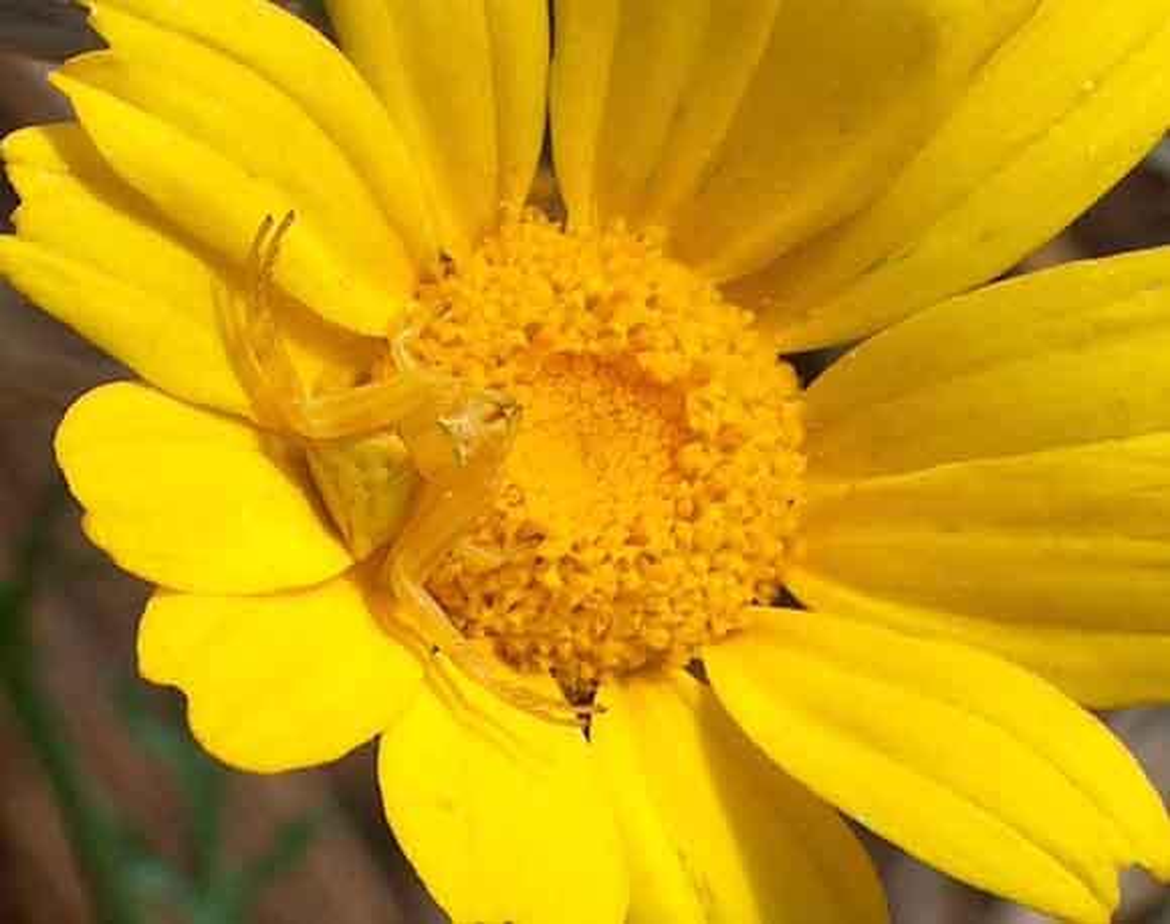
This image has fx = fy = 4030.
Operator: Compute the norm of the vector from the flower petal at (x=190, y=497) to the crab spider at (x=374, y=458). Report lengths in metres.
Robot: 0.007 m.
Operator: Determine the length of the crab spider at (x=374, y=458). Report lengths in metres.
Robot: 0.018 m.
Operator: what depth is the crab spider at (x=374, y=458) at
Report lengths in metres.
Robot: 0.131 m.
